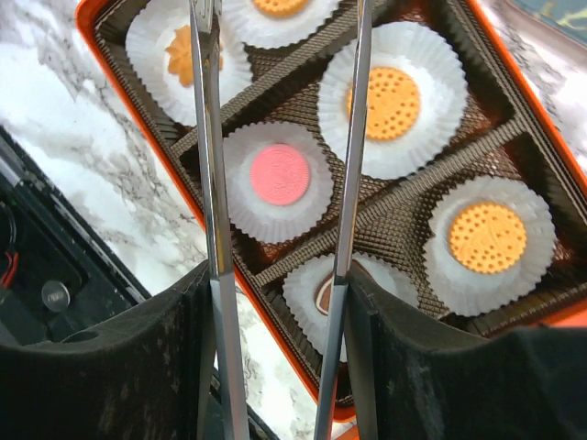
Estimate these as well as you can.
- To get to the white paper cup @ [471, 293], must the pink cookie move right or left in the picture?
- Right
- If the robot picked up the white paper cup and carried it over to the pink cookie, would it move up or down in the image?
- Up
